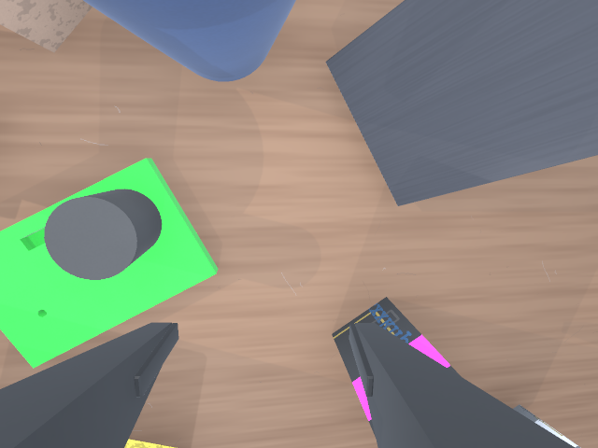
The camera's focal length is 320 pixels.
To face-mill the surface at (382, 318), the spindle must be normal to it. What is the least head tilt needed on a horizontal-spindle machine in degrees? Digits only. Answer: 0
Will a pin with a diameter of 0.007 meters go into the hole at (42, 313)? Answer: No.
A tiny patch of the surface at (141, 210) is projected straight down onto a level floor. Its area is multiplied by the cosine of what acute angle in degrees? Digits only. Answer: 90
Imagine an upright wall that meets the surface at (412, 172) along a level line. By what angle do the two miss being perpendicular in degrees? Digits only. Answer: 49
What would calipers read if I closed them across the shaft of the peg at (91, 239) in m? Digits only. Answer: 0.033
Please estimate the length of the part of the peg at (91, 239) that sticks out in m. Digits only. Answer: 0.033
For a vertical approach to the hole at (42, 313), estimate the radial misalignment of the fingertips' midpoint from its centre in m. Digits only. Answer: 0.111
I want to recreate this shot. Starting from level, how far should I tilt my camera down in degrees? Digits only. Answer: 76
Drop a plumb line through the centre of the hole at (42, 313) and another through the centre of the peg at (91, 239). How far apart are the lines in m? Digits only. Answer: 0.064
